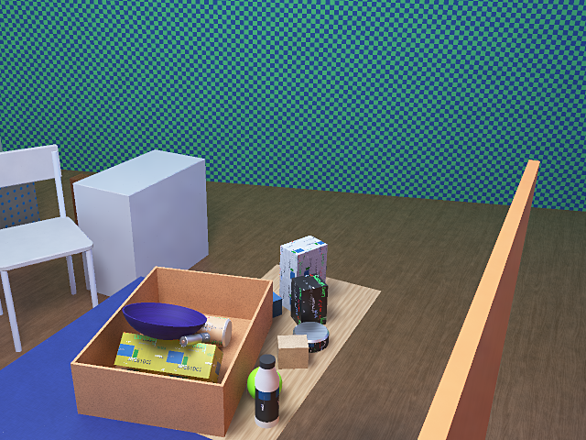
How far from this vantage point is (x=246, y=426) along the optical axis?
46.11 inches

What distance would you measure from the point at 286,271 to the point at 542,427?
5.230 ft

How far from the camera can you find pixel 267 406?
45.13 inches

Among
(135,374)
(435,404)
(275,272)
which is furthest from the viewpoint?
(275,272)

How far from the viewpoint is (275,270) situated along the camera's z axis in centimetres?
174.8

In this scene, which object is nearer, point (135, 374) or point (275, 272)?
point (135, 374)

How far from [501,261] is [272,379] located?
541 mm

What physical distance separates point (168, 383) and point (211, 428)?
12.1 centimetres

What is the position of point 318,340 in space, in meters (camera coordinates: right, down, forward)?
(0.058, 0.276, 1.380)

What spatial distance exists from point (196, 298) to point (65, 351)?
12.73 inches

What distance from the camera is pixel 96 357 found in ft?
4.054

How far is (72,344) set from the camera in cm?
140.4

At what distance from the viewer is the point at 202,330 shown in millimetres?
1371

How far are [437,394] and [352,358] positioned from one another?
7.934ft

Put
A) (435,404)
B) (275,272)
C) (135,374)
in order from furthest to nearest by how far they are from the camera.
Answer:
1. (275,272)
2. (135,374)
3. (435,404)

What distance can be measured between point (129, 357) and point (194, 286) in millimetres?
292

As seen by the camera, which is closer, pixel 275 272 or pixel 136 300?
pixel 136 300

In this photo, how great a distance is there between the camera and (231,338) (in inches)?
56.36

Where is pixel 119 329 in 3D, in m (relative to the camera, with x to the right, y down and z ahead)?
(-0.380, 0.240, 1.328)

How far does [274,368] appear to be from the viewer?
3.718 feet

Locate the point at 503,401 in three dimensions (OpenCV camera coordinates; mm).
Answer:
(918, 791, 2624)

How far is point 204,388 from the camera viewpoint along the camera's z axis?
110.5cm

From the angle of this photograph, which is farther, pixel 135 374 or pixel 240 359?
pixel 240 359
